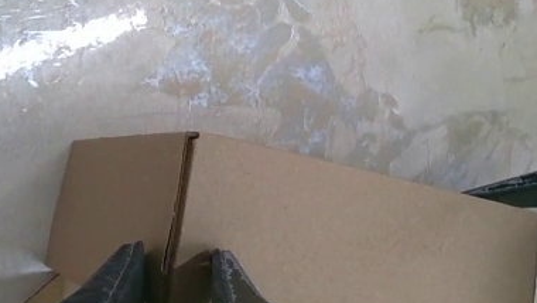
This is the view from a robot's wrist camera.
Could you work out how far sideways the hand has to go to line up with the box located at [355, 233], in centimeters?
6 cm right

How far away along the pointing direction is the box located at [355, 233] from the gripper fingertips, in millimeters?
19 mm

